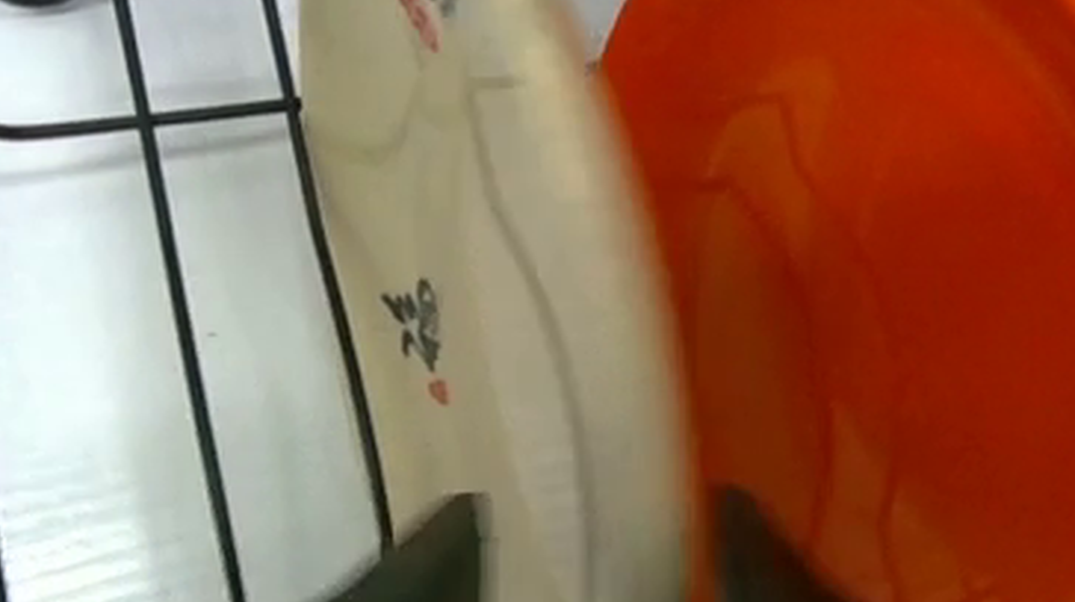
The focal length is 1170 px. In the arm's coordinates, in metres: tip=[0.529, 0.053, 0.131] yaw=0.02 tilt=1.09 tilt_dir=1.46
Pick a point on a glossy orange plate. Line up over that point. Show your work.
Glossy orange plate: pixel (949, 270)
Going straight down, the gripper lands at: (597, 519)
Offset right in the picture: about 0.048 m
Offset up in the picture: about 0.034 m
Picture right, in the arm's axes = (cos(yaw), sin(yaw)) = (cos(0.02), sin(0.02)) = (1.000, 0.020)
Picture up, in the arm's axes = (-sin(yaw), cos(yaw)) = (-0.020, 1.000)
Move = offset right * picture right + offset up * picture up = 0.048 * (1.000, 0.020) + 0.034 * (-0.020, 1.000) = (0.047, 0.035) m
Goal = tip + move = (0.529, 0.053) + (0.047, 0.035) = (0.576, 0.088) m
Distance to move = sqrt(0.047^2 + 0.035^2) = 0.059 m
Lined up before the move (within 0.02 m)? 0.059 >= 0.02, so no
